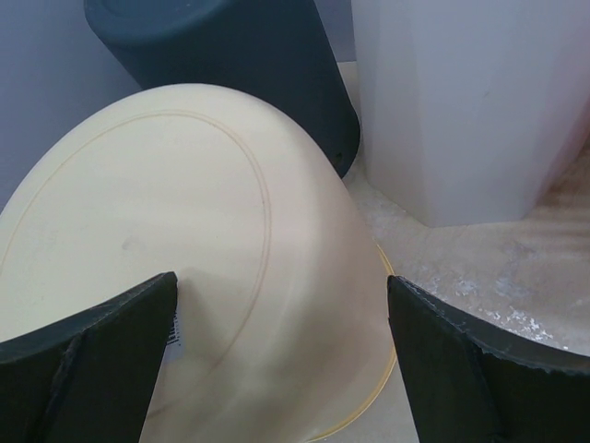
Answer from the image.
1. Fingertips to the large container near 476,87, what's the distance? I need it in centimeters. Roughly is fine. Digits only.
16
